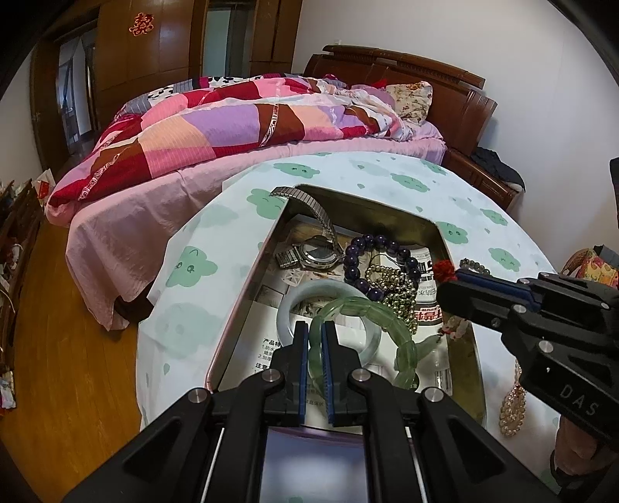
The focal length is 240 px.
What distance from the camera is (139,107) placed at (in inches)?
34.15

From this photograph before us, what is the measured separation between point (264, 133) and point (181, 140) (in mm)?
277

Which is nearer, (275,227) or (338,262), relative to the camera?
(275,227)

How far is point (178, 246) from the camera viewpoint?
0.240 metres

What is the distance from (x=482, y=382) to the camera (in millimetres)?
103

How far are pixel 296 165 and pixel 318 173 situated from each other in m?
0.037

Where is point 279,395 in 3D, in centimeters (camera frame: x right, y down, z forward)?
(-1.1, 4.4, 7.2)

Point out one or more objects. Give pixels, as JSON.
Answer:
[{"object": "green bangle", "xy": [363, 310]}]

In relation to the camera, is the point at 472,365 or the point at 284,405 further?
the point at 472,365

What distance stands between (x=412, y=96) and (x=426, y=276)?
165.6cm

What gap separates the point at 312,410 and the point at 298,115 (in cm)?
94.8

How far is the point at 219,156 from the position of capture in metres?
0.637

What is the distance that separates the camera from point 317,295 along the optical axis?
178 millimetres

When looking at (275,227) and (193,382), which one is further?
(275,227)

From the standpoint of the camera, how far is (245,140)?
67.0cm

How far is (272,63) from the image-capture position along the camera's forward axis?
7.519 ft

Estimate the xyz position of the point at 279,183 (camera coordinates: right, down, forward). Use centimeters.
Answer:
(-4.1, -10.5, 28.7)

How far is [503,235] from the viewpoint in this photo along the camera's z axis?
312mm
